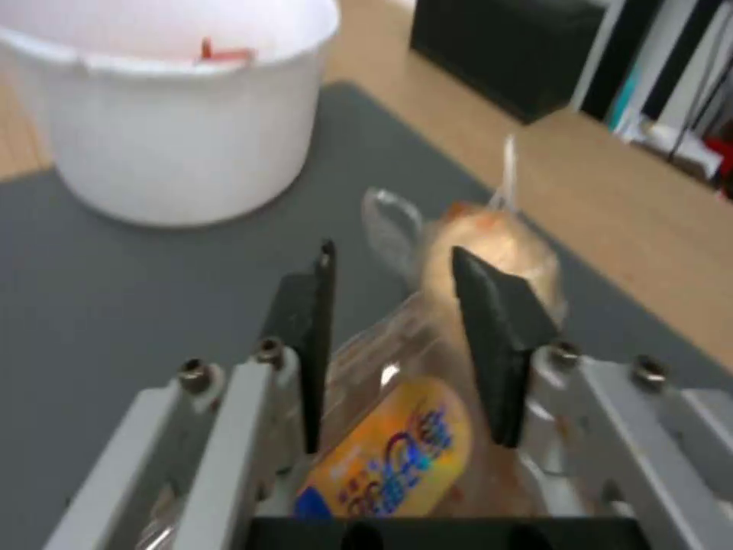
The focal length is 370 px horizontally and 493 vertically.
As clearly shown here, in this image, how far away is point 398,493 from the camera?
16.8 centimetres

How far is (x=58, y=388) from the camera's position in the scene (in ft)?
0.617

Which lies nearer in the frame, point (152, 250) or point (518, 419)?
point (518, 419)

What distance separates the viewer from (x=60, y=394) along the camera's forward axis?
0.187 metres

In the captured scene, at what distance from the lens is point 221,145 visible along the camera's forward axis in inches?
8.91

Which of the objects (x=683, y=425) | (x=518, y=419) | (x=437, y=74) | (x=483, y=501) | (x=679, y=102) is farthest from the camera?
(x=679, y=102)

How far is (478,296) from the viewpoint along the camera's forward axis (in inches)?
4.54

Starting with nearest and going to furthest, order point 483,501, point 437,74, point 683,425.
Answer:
point 683,425, point 483,501, point 437,74

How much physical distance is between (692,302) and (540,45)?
0.803 ft

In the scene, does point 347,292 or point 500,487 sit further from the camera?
point 347,292

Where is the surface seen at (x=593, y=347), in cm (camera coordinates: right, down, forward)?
(15.4, 3.9, 24.9)

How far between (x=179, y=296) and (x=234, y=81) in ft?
0.340

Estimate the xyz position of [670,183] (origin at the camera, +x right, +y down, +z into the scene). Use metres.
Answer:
(0.346, -0.074, 0.417)

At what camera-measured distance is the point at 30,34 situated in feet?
0.871

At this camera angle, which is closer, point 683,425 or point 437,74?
point 683,425

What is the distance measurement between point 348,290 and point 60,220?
20.4 centimetres

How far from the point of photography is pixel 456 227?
219mm

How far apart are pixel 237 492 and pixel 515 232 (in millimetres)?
192

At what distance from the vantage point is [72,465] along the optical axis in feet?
0.552

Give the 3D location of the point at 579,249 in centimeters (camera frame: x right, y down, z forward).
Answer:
(18.3, -1.4, 31.7)

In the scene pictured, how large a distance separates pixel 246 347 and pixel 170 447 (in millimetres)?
146

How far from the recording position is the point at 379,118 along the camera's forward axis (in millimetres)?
408

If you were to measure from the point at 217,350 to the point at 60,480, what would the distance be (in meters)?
0.079
